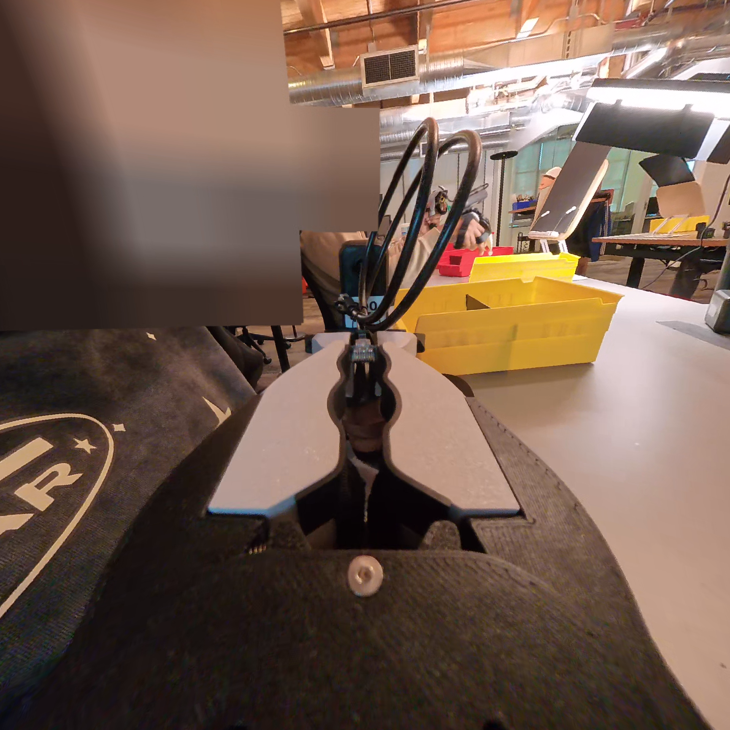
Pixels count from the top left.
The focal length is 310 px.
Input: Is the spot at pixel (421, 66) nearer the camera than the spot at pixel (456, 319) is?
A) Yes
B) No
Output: B
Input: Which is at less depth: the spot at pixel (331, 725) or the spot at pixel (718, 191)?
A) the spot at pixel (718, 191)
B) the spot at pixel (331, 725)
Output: B
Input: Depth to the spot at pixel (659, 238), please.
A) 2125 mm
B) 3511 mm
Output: A
